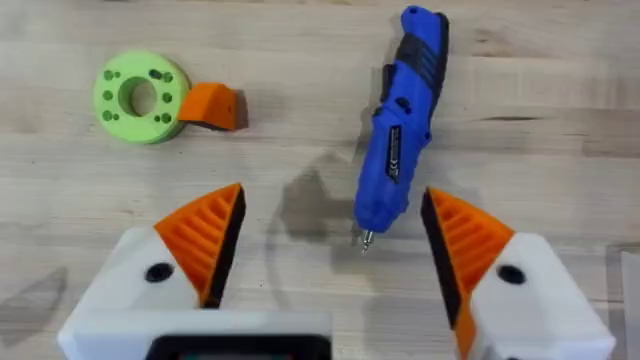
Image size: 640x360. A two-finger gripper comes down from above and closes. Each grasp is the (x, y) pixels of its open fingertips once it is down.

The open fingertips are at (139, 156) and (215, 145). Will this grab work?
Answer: No

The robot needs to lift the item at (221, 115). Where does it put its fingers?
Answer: [[198, 72], [209, 139]]

